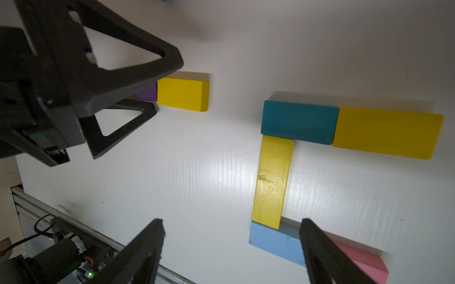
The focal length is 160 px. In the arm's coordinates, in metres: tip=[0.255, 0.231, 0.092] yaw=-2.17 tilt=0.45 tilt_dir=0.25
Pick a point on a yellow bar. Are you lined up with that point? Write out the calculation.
Yellow bar: pixel (271, 182)
Spot straight below the gripper: (255, 180)
Error right in the image ~ 0.016 m
Error up in the image ~ 0.001 m
Image right, in the arm's axes = (cos(yaw), sin(yaw)) = (cos(-2.17), sin(-2.17)) = (-0.564, -0.826)
Image up, in the arm's axes = (-sin(yaw), cos(yaw)) = (0.826, -0.564)
Move = error right * image right + error up * image up = 0.016 * (-0.564, -0.826) + 0.001 * (0.826, -0.564) = (-0.008, -0.014) m
Target = tip + move = (0.255, 0.231) + (-0.008, -0.014) = (0.247, 0.217) m
Distance to move = sqrt((-0.008)**2 + (-0.014)**2) = 0.016 m
Lined up (within 0.02 m)? 0.016 < 0.02, so yes
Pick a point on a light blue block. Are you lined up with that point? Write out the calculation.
Light blue block: pixel (273, 240)
Spot straight below the gripper: (255, 180)
Error right in the image ~ 0.021 m
Error up in the image ~ -0.057 m
Image right, in the arm's axes = (cos(yaw), sin(yaw)) = (cos(-2.17), sin(-2.17)) = (-0.564, -0.826)
Image up, in the arm's axes = (-sin(yaw), cos(yaw)) = (0.826, -0.564)
Move = error right * image right + error up * image up = 0.021 * (-0.564, -0.826) + (-0.057) * (0.826, -0.564) = (-0.059, 0.015) m
Target = tip + move = (0.255, 0.231) + (-0.059, 0.015) = (0.196, 0.246) m
Distance to move = sqrt((-0.059)**2 + 0.015**2) = 0.061 m
Lined up (within 0.02 m)? 0.061 >= 0.02, so no
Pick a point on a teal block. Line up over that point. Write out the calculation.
Teal block: pixel (297, 122)
Spot straight below the gripper: (255, 180)
Error right in the image ~ 0.036 m
Error up in the image ~ 0.057 m
Image right, in the arm's axes = (cos(yaw), sin(yaw)) = (cos(-2.17), sin(-2.17)) = (-0.564, -0.826)
Image up, in the arm's axes = (-sin(yaw), cos(yaw)) = (0.826, -0.564)
Move = error right * image right + error up * image up = 0.036 * (-0.564, -0.826) + 0.057 * (0.826, -0.564) = (0.027, -0.062) m
Target = tip + move = (0.255, 0.231) + (0.027, -0.062) = (0.282, 0.169) m
Distance to move = sqrt(0.027**2 + (-0.062)**2) = 0.068 m
Lined up before the move (within 0.02 m)? 0.068 >= 0.02, so no
